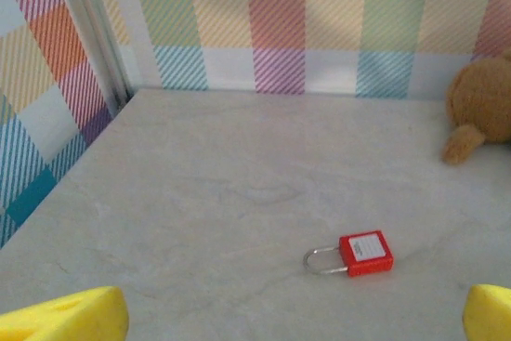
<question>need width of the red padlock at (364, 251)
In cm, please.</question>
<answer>About 3.9 centimetres across.</answer>
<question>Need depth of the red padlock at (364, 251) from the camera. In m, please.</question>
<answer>Its depth is about 0.363 metres.</answer>
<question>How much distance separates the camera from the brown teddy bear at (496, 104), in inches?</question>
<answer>Around 18.5 inches.</answer>
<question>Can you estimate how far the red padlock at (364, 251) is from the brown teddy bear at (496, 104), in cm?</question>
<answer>Estimated: 27.5 centimetres.</answer>
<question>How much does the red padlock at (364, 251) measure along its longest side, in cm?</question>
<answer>8.8 centimetres end to end.</answer>
